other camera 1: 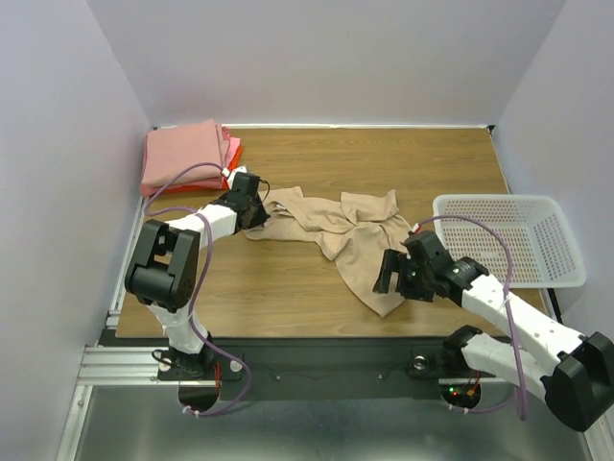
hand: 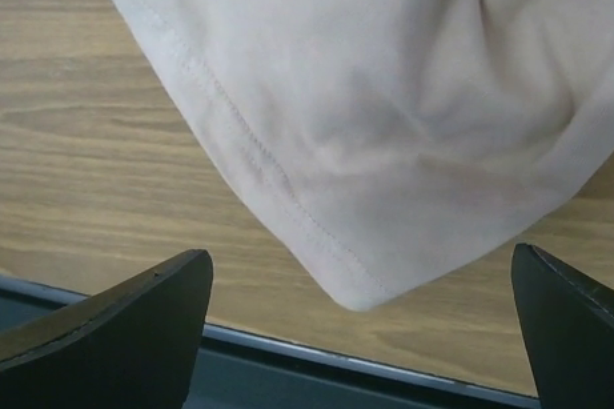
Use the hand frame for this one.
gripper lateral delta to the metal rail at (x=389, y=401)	right: 1.1 cm
